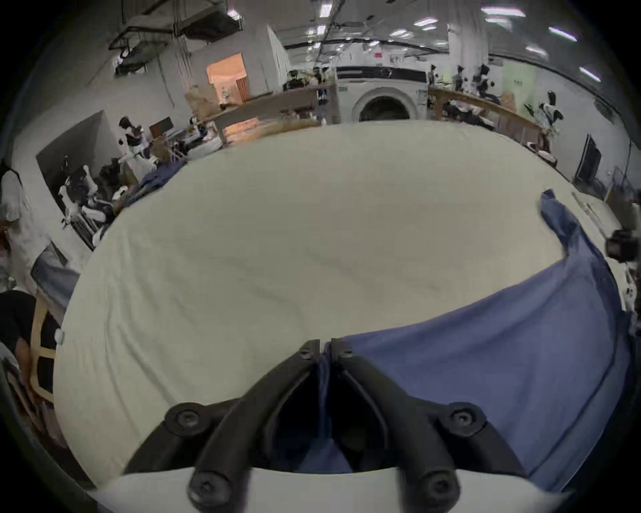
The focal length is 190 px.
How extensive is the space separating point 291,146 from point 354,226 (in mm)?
405

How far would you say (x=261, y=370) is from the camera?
5.29 inches

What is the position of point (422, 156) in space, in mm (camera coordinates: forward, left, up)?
(349, -228, 226)

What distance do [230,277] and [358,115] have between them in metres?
1.195

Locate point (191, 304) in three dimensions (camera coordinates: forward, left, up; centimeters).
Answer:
(18.2, 14.8, -5.5)

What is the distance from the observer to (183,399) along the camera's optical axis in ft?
0.373

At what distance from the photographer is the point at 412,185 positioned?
0.273 meters

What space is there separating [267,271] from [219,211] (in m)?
0.183

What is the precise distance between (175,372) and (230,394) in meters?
0.071

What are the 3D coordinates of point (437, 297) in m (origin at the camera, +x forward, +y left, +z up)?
(0.154, -0.109, -0.038)

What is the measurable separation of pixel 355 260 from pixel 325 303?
2.20 inches

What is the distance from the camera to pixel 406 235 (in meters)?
0.206

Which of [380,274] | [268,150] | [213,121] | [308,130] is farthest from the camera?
[213,121]

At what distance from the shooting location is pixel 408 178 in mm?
287

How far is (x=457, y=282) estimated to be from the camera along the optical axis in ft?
0.522

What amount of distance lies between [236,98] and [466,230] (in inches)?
67.38

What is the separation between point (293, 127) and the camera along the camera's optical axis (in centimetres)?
128.9

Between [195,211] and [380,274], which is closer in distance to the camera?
[380,274]

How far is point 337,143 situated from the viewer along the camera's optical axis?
0.444 meters

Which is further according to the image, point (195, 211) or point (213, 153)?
point (213, 153)

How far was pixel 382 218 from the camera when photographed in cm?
22.9

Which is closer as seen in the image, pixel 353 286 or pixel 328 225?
pixel 353 286

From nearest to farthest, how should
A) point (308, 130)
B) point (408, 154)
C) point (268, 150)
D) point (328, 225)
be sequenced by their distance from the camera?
point (328, 225)
point (408, 154)
point (268, 150)
point (308, 130)
